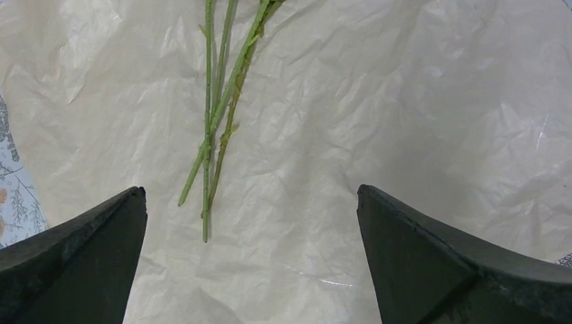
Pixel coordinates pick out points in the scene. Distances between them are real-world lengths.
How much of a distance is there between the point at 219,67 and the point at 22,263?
1.134 feet

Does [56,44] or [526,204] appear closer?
[526,204]

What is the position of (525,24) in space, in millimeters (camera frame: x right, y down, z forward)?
(195, -113, 333)

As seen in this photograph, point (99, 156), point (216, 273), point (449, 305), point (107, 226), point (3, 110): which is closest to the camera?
point (449, 305)

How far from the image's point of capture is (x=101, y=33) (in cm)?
44.1

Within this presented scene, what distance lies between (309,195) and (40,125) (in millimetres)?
336

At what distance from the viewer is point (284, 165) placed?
1.242ft

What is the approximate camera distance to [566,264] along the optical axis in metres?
0.32

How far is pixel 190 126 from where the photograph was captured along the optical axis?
40.6cm

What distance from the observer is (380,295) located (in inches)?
5.09

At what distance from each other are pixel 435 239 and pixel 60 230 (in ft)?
0.30

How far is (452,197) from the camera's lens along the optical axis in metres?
0.34

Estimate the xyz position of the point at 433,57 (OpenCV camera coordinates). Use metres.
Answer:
(0.129, -0.092, 0.354)

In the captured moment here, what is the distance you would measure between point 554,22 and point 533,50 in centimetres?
2.4

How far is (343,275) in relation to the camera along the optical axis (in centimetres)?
35.7

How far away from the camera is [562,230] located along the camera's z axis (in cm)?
32.0

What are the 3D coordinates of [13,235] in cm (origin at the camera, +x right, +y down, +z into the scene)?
(-33.2, 9.0, 45.4)

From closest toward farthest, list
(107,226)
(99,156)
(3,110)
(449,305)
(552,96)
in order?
(449,305)
(107,226)
(552,96)
(99,156)
(3,110)

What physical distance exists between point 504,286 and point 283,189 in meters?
0.31

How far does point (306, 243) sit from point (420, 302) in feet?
0.89

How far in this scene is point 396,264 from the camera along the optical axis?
0.371ft

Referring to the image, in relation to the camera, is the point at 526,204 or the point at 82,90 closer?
the point at 526,204

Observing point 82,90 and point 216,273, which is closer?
point 216,273
